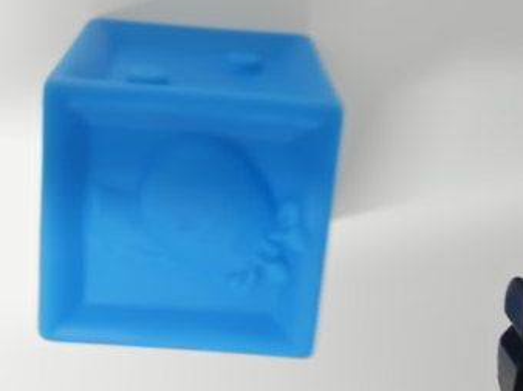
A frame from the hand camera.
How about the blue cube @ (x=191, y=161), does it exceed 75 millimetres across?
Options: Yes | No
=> No
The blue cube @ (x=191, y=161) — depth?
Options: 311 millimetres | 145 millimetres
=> 145 millimetres
